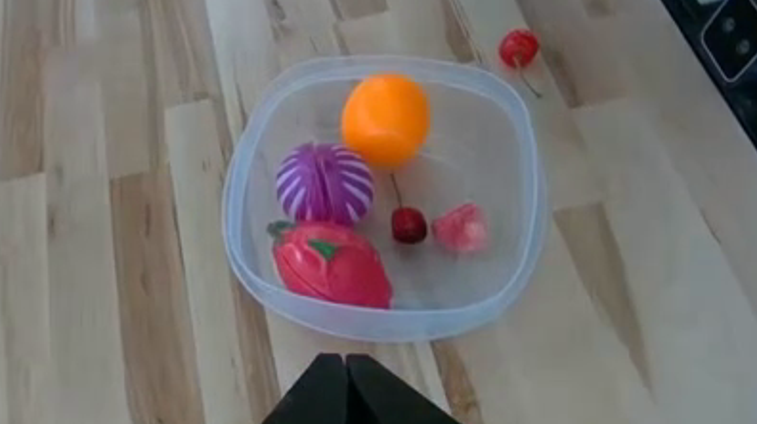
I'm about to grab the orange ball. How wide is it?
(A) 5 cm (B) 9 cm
(A)
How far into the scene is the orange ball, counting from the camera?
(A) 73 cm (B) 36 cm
(B)
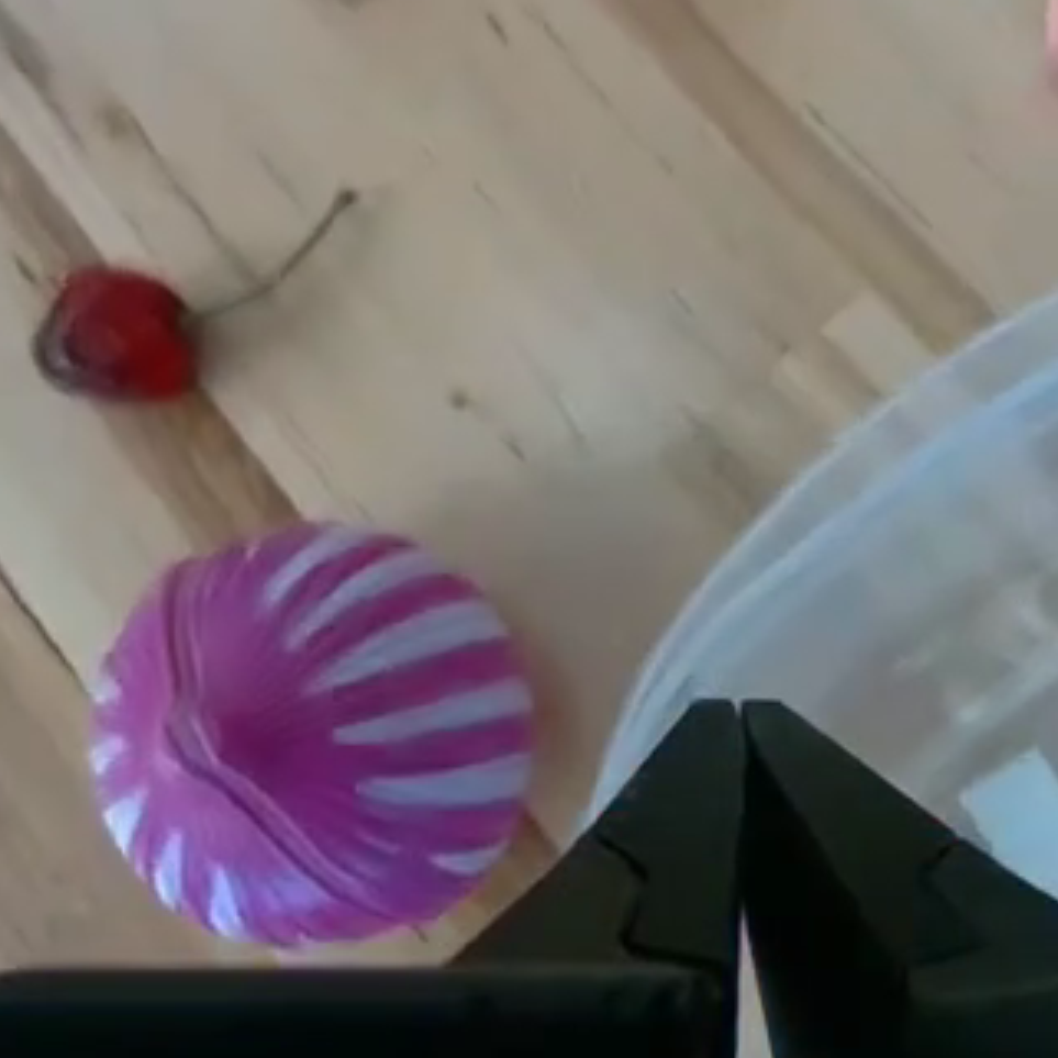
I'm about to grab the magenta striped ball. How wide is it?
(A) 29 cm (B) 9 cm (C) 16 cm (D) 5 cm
(D)
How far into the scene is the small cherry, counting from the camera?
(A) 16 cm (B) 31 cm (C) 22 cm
(A)
